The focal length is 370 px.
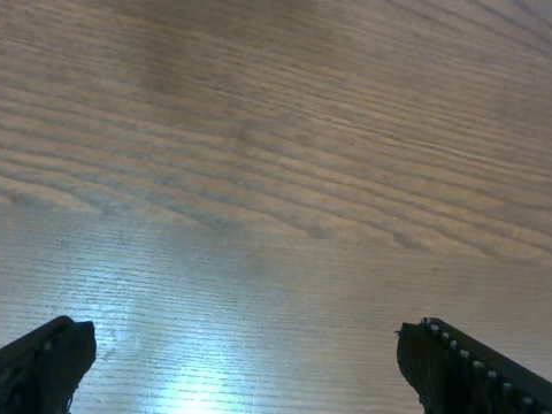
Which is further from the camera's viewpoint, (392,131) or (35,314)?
(392,131)

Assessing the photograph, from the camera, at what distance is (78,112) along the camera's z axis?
0.252 m

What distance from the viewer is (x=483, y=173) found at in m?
0.352

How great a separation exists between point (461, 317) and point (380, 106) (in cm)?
21.5

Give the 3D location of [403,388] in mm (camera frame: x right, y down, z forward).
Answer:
(118, 170, 357)

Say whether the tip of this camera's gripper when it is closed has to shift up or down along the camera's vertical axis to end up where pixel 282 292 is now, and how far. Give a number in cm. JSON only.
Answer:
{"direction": "down", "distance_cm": 3.7}

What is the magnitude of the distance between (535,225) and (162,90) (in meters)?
0.365

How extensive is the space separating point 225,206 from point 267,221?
0.117 ft

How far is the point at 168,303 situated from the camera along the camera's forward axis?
28.6 cm

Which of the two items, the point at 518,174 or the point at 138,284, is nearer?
the point at 138,284

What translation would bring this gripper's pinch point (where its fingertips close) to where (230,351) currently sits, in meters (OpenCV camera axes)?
(-0.030, 0.085, 0.210)

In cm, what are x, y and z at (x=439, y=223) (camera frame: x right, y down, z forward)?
(14.6, 1.5, 34.6)

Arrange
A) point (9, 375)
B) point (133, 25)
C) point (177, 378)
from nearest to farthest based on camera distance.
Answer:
point (9, 375), point (133, 25), point (177, 378)

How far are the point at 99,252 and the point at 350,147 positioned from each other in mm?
213

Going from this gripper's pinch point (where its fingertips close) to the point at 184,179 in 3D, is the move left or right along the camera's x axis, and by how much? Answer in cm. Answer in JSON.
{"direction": "left", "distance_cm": 6.1}

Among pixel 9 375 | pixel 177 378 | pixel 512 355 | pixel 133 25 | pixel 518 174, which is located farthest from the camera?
pixel 512 355

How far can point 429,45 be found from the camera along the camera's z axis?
322 mm

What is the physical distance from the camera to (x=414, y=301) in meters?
0.348

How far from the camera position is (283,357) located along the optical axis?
319 mm

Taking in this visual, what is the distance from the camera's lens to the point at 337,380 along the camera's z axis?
1.103ft

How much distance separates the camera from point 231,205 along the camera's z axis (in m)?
0.291

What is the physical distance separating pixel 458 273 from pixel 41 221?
35.4 centimetres

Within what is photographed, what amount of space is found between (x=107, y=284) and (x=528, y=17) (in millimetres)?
423

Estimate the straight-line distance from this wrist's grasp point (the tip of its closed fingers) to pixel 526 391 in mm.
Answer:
58

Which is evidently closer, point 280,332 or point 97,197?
point 97,197

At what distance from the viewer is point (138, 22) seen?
0.840 ft

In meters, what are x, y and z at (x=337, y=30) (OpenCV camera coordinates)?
(0.048, -0.139, 0.297)
